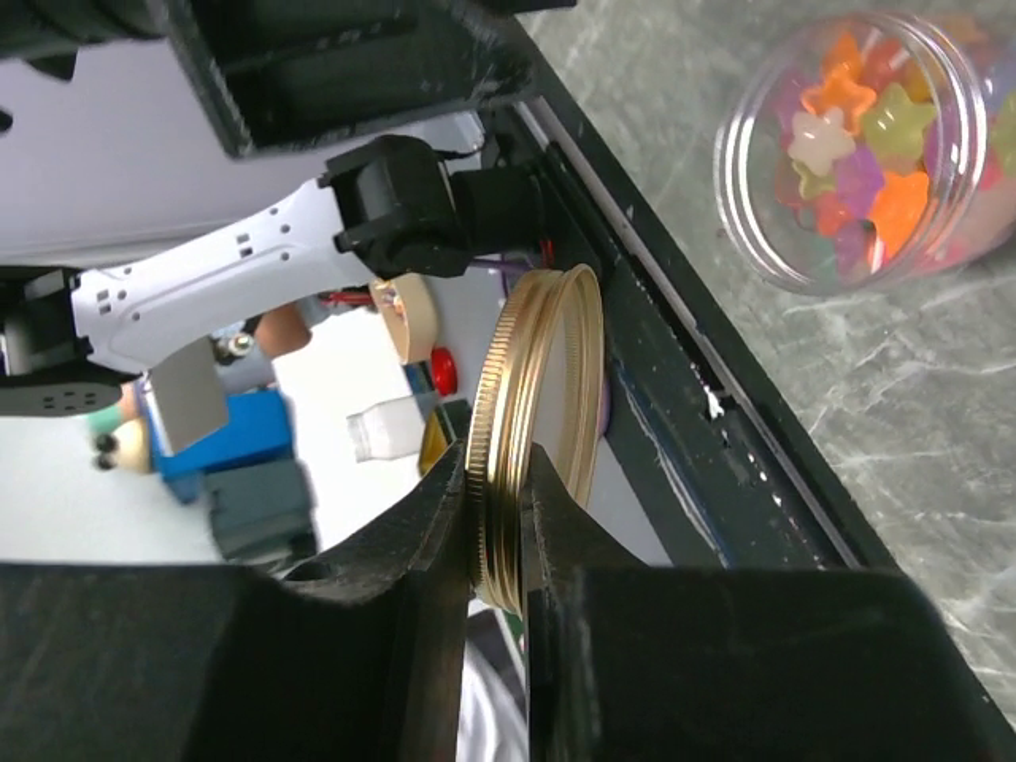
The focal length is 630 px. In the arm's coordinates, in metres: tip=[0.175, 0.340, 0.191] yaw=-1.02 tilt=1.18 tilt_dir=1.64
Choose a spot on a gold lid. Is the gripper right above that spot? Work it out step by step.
Gold lid: at (562, 405)
Spot straight below the gripper: (975, 340)
Offset right in the image ≈ -0.022 m
Offset up in the image ≈ -0.004 m
Image right, in the arm's axes = (cos(yaw), sin(yaw)) = (cos(-1.02), sin(-1.02)) = (0.523, -0.852)
Image up, in the arm's axes = (-sin(yaw), cos(yaw)) = (0.852, 0.523)
Move = offset right * image right + offset up * image up = -0.022 * (0.523, -0.852) + (-0.004) * (0.852, 0.523) = (-0.015, 0.017) m
Goal = tip + move = (0.175, 0.340) + (-0.015, 0.017) = (0.160, 0.357) m
Distance to move = sqrt((-0.015)^2 + 0.017^2) = 0.023 m
Lined up (within 0.02 m)? 0.023 >= 0.02, so no
